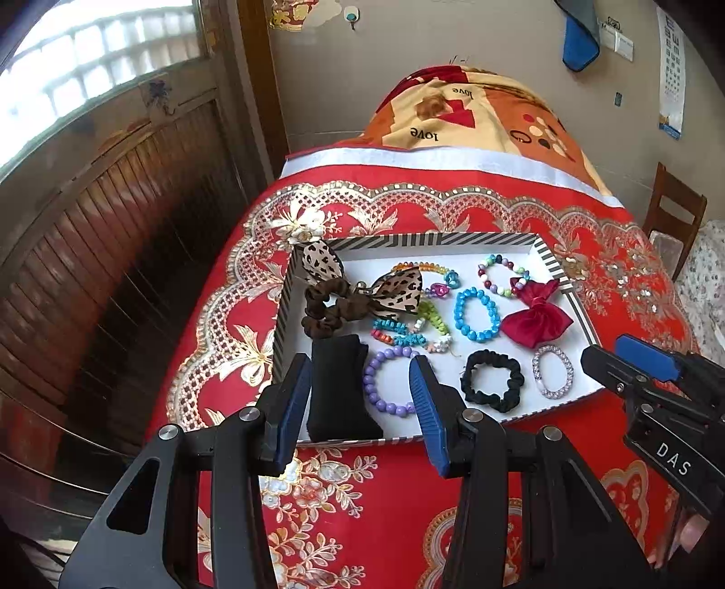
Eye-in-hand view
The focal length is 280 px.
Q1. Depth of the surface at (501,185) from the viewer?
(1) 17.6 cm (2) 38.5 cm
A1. 2

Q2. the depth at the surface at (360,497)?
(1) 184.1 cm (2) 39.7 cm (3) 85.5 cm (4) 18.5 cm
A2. 4

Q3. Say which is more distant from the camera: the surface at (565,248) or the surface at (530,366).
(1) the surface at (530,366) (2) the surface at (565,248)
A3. 2

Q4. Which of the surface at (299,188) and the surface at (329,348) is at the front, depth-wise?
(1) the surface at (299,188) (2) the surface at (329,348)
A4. 2

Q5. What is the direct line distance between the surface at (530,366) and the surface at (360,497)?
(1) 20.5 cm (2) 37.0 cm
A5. 1

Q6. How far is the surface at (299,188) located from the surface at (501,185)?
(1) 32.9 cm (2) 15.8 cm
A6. 1

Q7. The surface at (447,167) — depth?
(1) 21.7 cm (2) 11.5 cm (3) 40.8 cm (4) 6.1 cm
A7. 3

